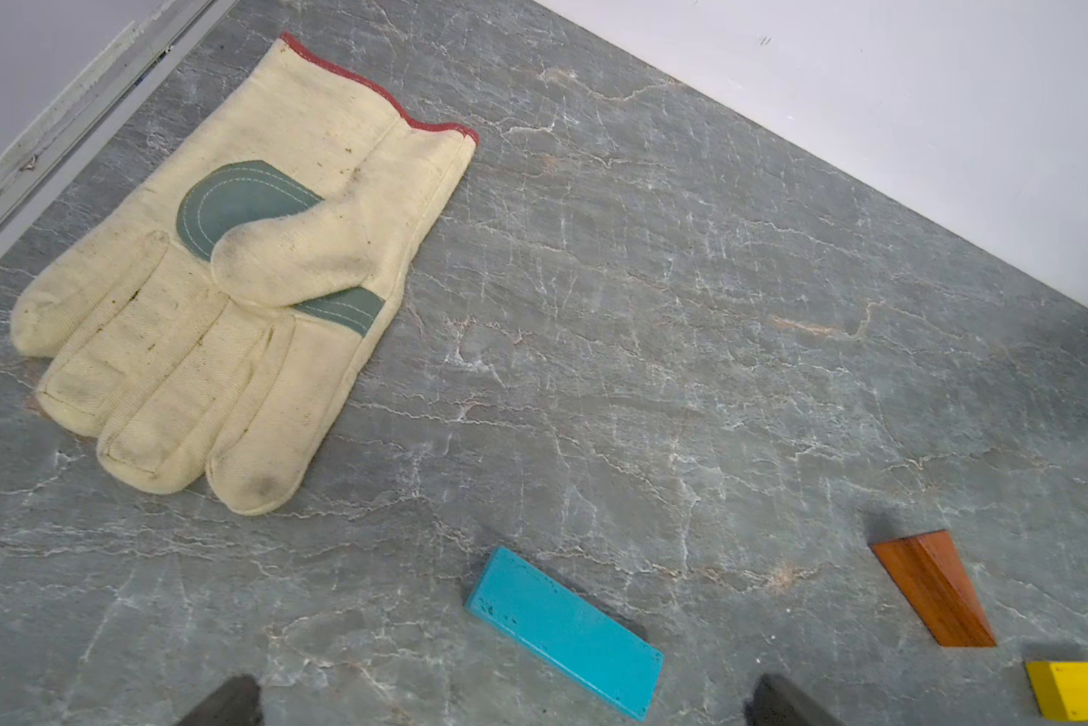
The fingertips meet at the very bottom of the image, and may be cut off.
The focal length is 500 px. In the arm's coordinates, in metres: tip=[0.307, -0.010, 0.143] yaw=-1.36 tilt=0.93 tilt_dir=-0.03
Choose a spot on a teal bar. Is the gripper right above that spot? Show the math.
Teal bar: at (521, 602)
Going straight down, the gripper lands at: (404, 681)
Gap right in the picture ≈ 0.047 m
Gap up in the picture ≈ 0.030 m
Picture right, in the arm's axes = (cos(yaw), sin(yaw)) = (cos(-1.36), sin(-1.36)) = (0.209, -0.978)
Picture up, in the arm's axes = (-sin(yaw), cos(yaw)) = (0.978, 0.209)
Move = gap right × picture right + gap up × picture up = 0.047 × (0.209, -0.978) + 0.030 × (0.978, 0.209) = (0.039, -0.040) m
New position = tip + move = (0.307, -0.010) + (0.039, -0.040) = (0.346, -0.050) m
Length of the move = √(0.039² + (-0.040)²) = 0.056 m
Lined up (within 0.02 m)? 0.056 ≥ 0.02, so no
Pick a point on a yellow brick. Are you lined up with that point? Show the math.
Yellow brick: at (1078, 691)
Going straight down, the gripper lands at: (404, 681)
Gap right in the picture ≈ 0.386 m
Gap up in the picture ≈ -0.010 m
Picture right, in the arm's axes = (cos(yaw), sin(yaw)) = (cos(-1.36), sin(-1.36)) = (0.209, -0.978)
Picture up, in the arm's axes = (-sin(yaw), cos(yaw)) = (0.978, 0.209)
Move = gap right × picture right + gap up × picture up = 0.386 × (0.209, -0.978) + (-0.010) × (0.978, 0.209) = (0.071, -0.380) m
New position = tip + move = (0.307, -0.010) + (0.071, -0.380) = (0.378, -0.390) m
Length of the move = √(0.071² + (-0.380)²) = 0.387 m
Lined up (within 0.02 m)? 0.387 ≥ 0.02, so no
